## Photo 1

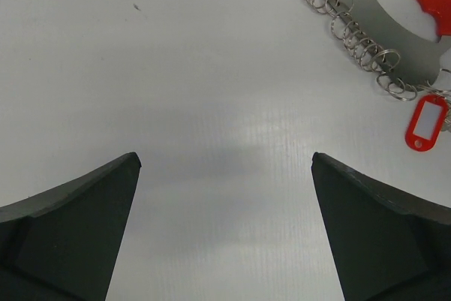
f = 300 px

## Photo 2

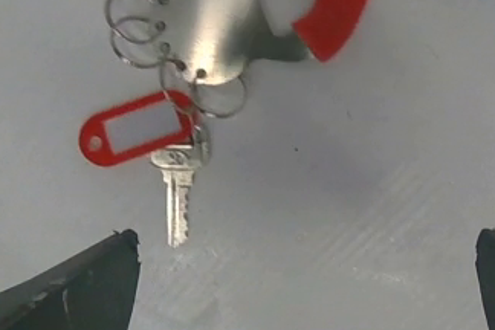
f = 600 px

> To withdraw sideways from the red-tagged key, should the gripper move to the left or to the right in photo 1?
Left
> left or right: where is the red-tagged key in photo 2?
Left
